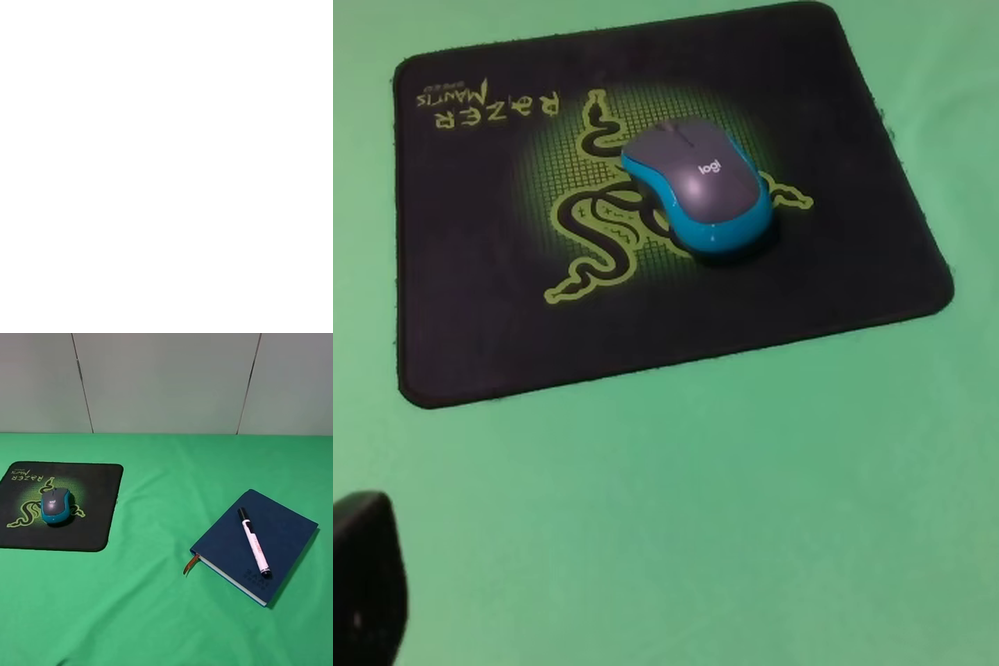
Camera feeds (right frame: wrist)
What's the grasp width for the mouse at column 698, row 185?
It's about 0.052 m across.
